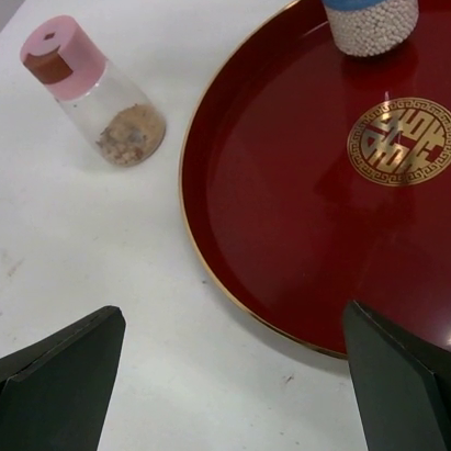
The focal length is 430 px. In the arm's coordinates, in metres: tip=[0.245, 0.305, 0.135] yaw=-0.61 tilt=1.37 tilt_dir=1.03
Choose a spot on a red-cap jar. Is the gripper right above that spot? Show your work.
Red-cap jar: at (114, 115)
Where the gripper would land: (310, 379)
Offset right in the picture ≈ -0.121 m
Offset up in the picture ≈ 0.197 m
Picture right, in the arm's axes = (cos(yaw), sin(yaw)) = (cos(-0.61), sin(-0.61)) = (0.820, -0.573)
Picture up, in the arm's axes = (-sin(yaw), cos(yaw)) = (0.573, 0.820)
Move = offset right × picture right + offset up × picture up = -0.121 × (0.820, -0.573) + 0.197 × (0.573, 0.820) = (0.014, 0.231) m
New position = tip + move = (0.245, 0.305) + (0.014, 0.231) = (0.259, 0.536) m
Distance to move = √(0.014² + 0.231²) = 0.231 m
Lined up (within 0.02 m)? 0.231 ≥ 0.02, so no
